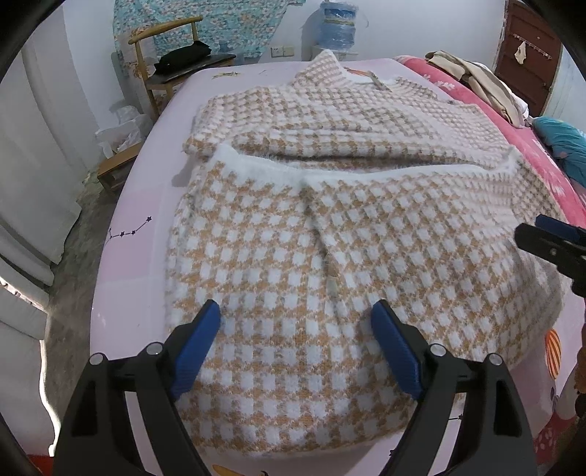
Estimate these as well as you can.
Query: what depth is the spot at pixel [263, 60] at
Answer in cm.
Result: Maybe 120.2 centimetres.
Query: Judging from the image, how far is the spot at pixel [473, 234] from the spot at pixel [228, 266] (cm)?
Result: Around 15.3 centimetres, point to point.
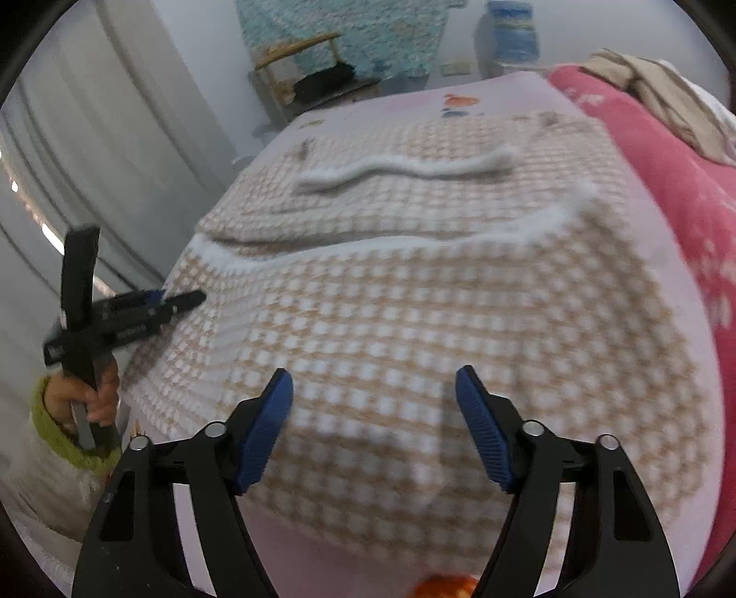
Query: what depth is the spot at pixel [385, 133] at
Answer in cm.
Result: Maybe 24.3 centimetres.
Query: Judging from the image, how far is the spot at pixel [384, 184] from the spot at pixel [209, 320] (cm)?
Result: Around 18.3 centimetres, point to point.
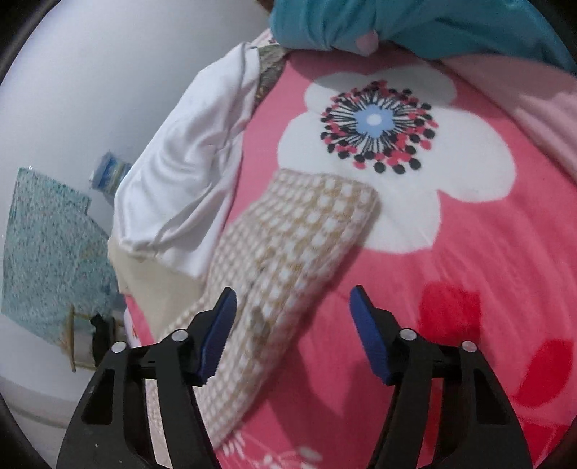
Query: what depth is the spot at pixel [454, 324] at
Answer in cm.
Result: Maybe 8.7 centimetres.
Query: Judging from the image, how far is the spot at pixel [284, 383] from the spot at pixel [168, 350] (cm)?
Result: Around 9.7 centimetres, point to point.
